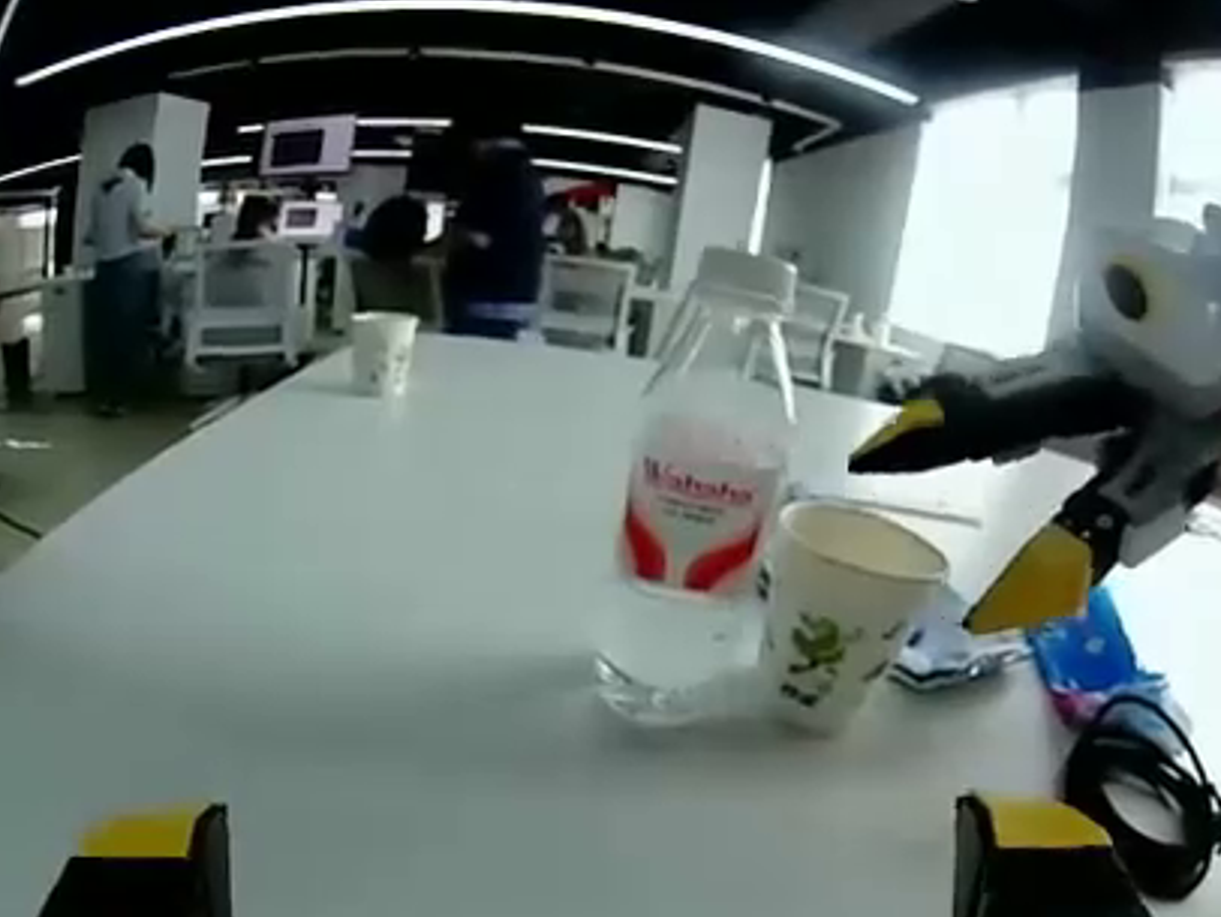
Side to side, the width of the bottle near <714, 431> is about 1.9 inches.
